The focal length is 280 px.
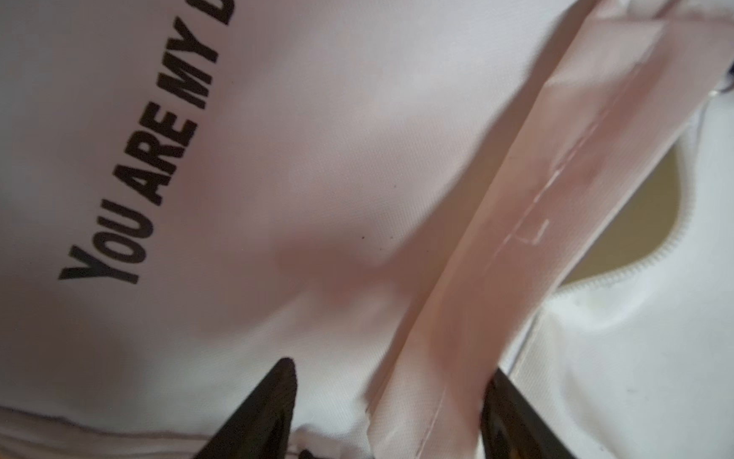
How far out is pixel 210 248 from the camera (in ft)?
0.392

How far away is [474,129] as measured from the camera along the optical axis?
0.332ft

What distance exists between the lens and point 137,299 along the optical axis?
12.5cm

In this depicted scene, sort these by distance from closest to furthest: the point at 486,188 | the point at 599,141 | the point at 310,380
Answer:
1. the point at 599,141
2. the point at 486,188
3. the point at 310,380

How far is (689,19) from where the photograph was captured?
7.5 cm

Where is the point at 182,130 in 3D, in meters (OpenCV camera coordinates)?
(-0.068, -0.035, 0.107)

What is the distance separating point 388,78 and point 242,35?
53 millimetres

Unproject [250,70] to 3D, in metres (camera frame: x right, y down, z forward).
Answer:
(-0.041, -0.053, 0.100)

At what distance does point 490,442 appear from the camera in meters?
0.085

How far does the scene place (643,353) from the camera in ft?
0.338

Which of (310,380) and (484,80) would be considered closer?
(484,80)

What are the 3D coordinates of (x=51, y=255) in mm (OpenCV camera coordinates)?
(-129, 10, 125)

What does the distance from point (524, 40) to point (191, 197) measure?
0.133 metres

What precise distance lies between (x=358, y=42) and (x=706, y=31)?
0.103 meters

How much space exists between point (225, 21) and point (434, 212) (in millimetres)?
102

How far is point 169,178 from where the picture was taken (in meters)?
0.112

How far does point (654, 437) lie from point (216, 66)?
21.1cm

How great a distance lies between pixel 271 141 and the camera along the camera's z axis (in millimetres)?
106

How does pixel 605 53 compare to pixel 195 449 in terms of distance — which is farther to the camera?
pixel 195 449

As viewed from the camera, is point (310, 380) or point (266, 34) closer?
point (266, 34)

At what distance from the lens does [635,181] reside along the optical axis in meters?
0.075

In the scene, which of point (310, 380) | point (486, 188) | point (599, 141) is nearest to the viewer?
point (599, 141)

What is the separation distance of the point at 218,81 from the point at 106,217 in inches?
2.66
